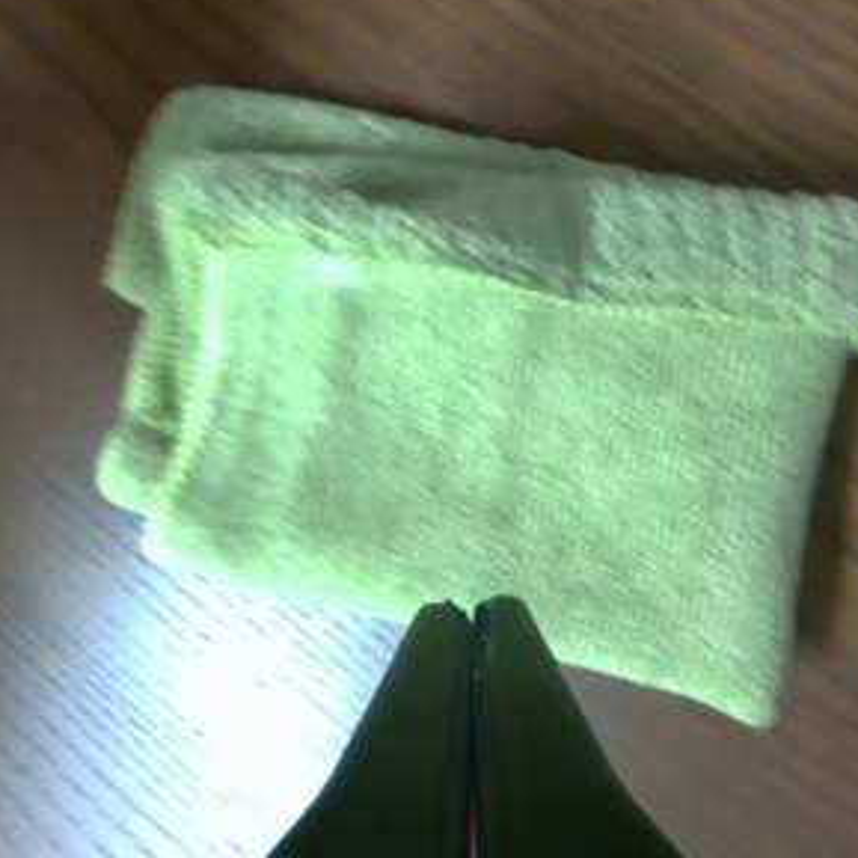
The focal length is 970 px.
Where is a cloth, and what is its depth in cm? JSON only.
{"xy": [497, 342], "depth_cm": 20.3}
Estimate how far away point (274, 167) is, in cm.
21.6
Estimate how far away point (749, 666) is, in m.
0.196
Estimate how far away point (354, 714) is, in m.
0.238
